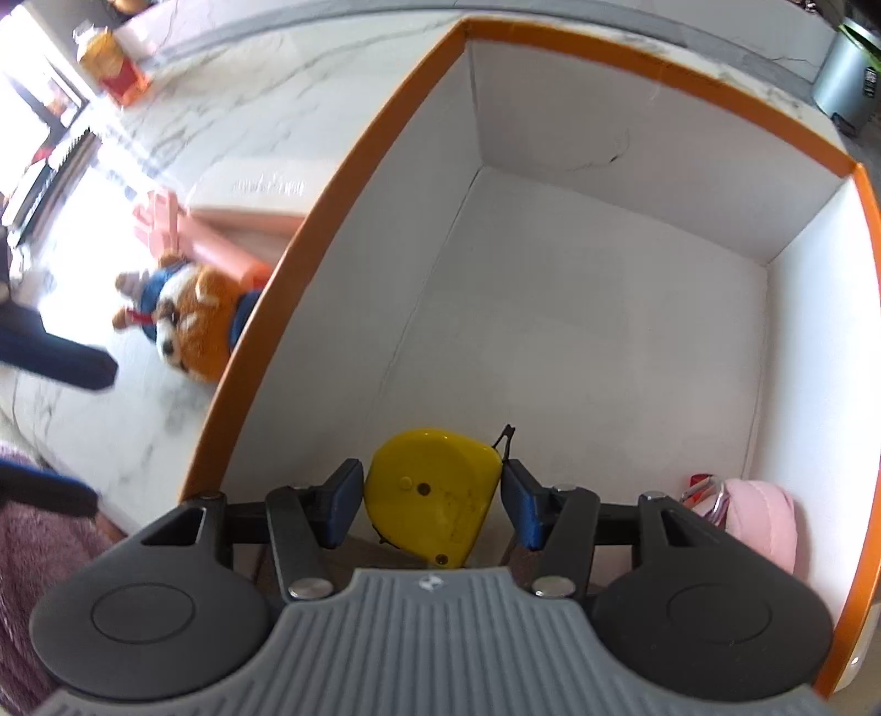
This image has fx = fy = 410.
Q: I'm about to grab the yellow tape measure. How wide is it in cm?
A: 4.0
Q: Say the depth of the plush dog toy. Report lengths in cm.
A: 19.4
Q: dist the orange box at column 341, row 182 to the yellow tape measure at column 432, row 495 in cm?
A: 10.9
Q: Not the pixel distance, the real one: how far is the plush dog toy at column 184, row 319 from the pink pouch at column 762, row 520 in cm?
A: 28.3
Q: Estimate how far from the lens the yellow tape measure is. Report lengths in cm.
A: 12.4
